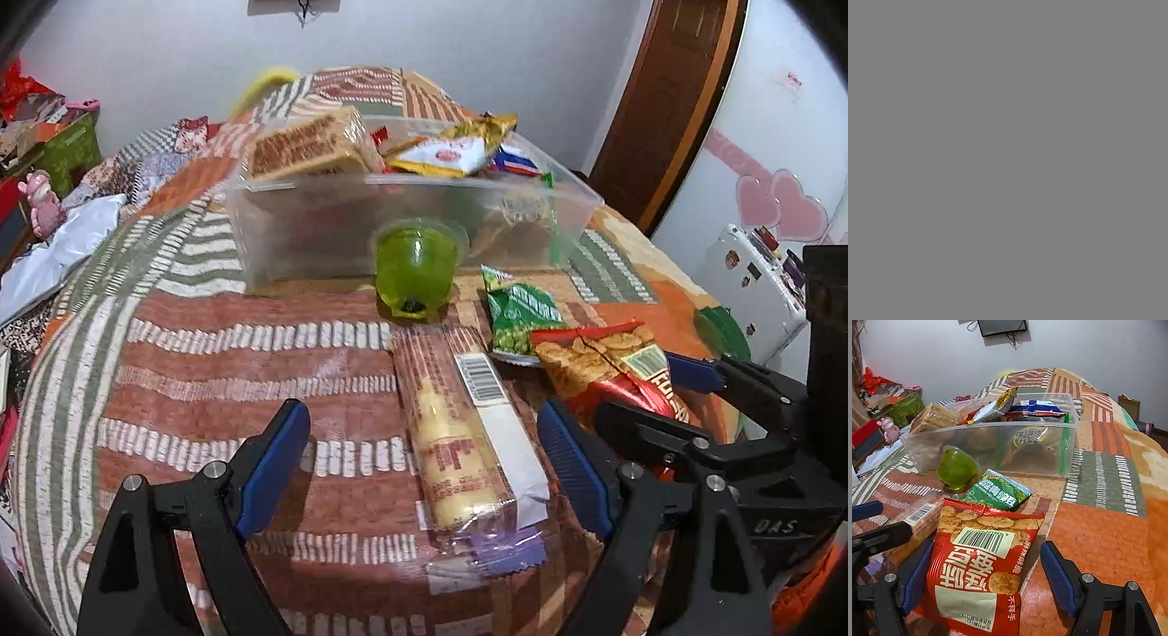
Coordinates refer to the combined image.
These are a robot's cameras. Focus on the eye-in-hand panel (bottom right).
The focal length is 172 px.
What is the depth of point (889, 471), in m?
0.320
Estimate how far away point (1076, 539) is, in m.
0.126
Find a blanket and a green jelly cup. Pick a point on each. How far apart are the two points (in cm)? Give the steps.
Blanket: at (1103, 539), depth ~ 12.0 cm
Green jelly cup: at (955, 471), depth ~ 20.1 cm
Gap across the image ~ 15.4 cm
Depth gap = 20.1 - 12.0 = 8.1 cm
Distance = sqrt(gap across the image**2 + depth gap**2) = sqrt(15.4**2 + 8.1**2) = 17.4 cm
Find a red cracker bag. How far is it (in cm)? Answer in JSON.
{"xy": [982, 572], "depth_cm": 9.1}
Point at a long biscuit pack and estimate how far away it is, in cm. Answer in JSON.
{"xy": [922, 518], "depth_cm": 15.3}
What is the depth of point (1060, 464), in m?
0.185
